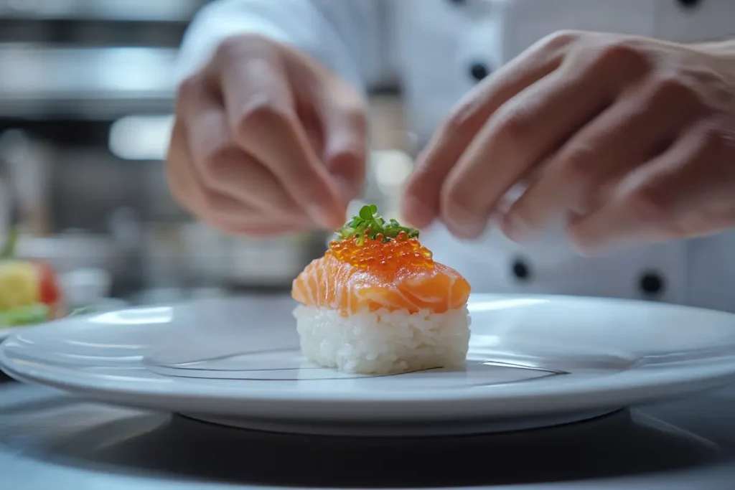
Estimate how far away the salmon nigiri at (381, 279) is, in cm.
51.8
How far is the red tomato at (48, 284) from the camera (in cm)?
76.2
